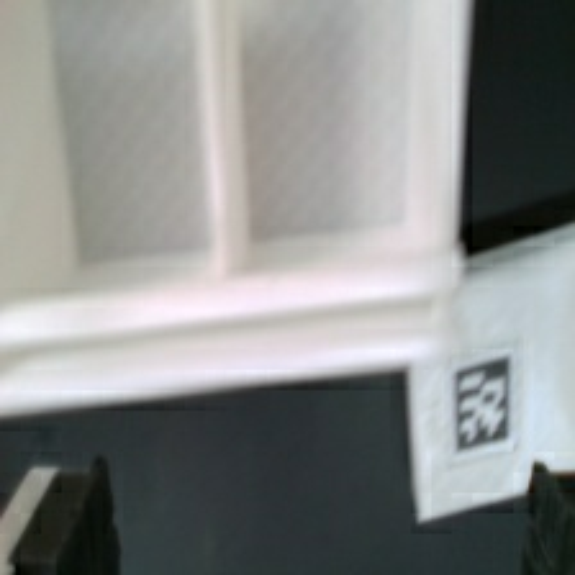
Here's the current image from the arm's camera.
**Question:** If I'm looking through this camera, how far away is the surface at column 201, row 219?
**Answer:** 6.1 inches

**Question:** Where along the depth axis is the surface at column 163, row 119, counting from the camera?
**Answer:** 5.9 inches

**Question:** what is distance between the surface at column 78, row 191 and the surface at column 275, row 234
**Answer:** 3.0 inches

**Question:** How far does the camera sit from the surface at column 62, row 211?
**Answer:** 6.1 inches

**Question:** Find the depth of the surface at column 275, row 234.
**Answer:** 6.2 inches

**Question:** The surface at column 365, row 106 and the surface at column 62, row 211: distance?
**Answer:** 4.6 inches

